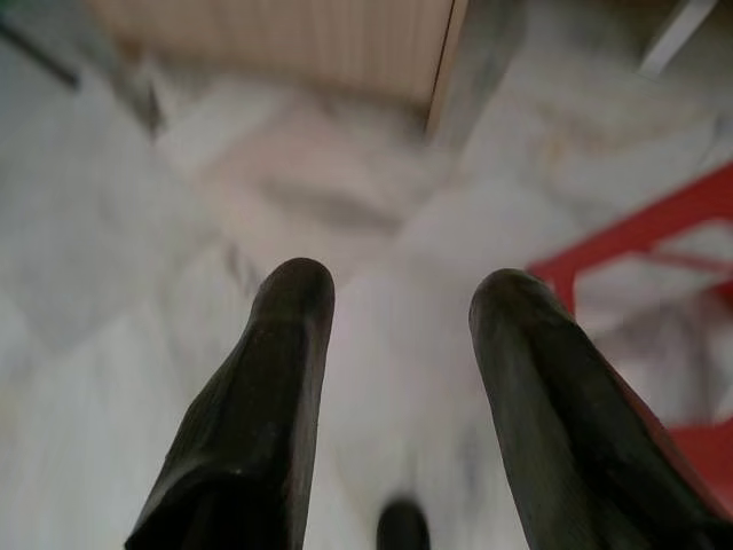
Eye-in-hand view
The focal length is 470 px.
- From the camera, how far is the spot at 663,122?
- 866 mm.
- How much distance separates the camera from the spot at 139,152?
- 839 mm.
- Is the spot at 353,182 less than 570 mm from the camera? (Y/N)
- N.
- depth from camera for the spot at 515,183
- 824 mm.
